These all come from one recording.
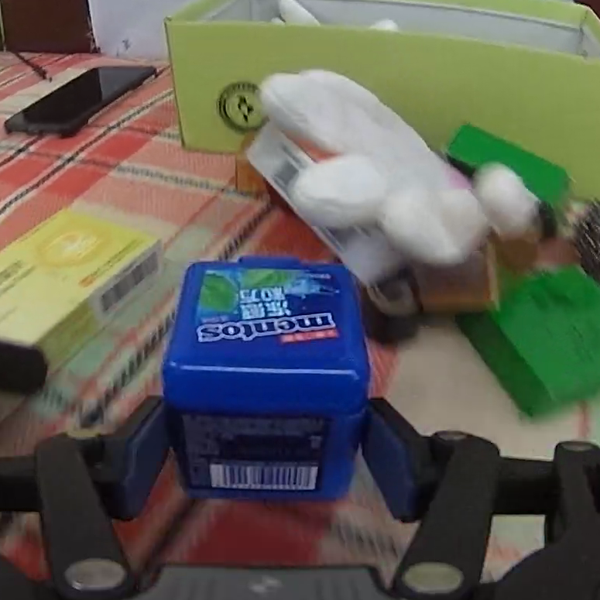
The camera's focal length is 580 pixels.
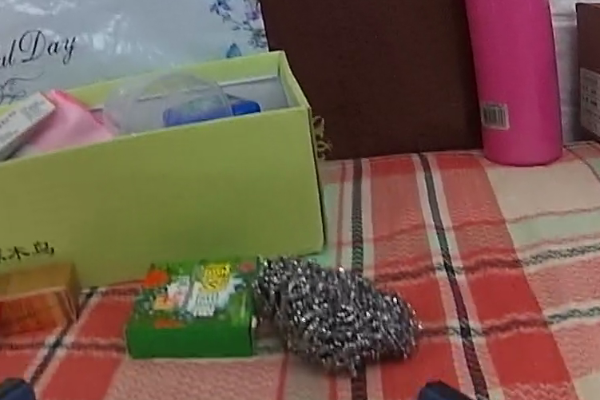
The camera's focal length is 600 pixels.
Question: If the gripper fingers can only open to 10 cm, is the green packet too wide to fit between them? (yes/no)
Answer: No

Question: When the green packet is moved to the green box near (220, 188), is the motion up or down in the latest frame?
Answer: Up

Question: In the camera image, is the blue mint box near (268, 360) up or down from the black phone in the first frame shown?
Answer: Down

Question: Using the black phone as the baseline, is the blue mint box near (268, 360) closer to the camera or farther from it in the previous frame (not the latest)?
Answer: Closer

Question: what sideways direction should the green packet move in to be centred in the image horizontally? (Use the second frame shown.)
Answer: Right

